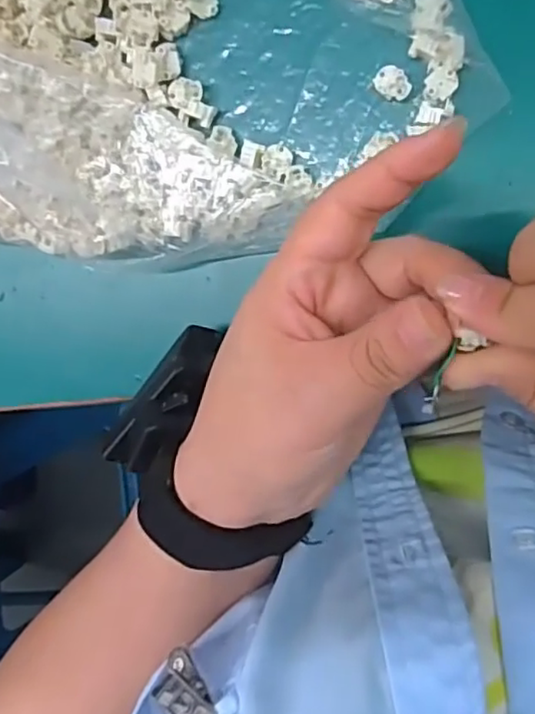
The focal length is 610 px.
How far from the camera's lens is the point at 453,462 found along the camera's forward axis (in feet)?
0.99

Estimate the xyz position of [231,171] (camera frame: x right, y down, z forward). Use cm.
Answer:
(-1.5, -8.2, 26.7)

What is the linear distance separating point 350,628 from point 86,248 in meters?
0.19

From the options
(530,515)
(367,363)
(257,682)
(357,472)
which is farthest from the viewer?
(357,472)

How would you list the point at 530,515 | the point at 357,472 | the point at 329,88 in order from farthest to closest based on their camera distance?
1. the point at 357,472
2. the point at 329,88
3. the point at 530,515

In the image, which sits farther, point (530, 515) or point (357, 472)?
point (357, 472)

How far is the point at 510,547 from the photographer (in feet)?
0.73

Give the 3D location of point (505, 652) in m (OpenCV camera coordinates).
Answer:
(0.077, 0.094, 0.202)

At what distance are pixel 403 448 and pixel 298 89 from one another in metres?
0.18

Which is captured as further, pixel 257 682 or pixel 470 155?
pixel 470 155

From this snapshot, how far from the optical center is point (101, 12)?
0.28 m

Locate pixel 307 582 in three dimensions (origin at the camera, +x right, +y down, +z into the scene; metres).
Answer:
(0.016, 0.083, 0.241)

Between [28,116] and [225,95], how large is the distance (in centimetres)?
8.6

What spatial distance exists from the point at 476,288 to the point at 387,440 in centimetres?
16.7

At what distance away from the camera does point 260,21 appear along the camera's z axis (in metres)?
0.26

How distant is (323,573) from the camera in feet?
0.80

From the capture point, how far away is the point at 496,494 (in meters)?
0.25

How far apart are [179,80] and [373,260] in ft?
0.44

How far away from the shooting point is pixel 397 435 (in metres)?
0.31

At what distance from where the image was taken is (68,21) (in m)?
0.27

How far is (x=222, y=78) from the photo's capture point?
272 millimetres
